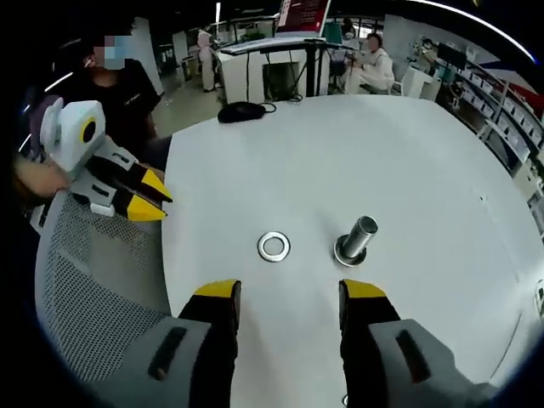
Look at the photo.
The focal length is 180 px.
- Report the depth value at point (295,341).
- About 134mm.
- Depth check: is point (274,175) in front of point (155,288) from the camera's point of view? Write 1 for yes and 0 for no.
- 0
- How far from point (150,189) is point (155,288)?
- About 125mm apart.
- Using depth, how far is point (389,115) from point (274,175)?
- Roughly 401mm in a straight line.
